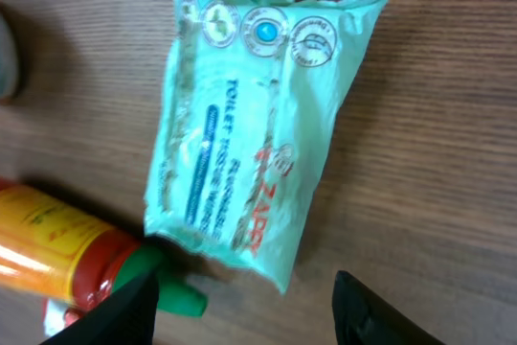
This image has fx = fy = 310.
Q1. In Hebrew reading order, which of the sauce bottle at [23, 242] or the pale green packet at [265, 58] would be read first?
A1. the pale green packet

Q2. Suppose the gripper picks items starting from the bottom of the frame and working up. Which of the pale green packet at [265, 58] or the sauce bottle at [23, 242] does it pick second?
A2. the pale green packet

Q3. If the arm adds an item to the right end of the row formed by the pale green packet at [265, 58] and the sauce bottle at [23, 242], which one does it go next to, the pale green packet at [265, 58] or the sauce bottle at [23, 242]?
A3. the pale green packet

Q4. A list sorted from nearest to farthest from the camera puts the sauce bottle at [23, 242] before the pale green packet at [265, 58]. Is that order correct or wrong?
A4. wrong

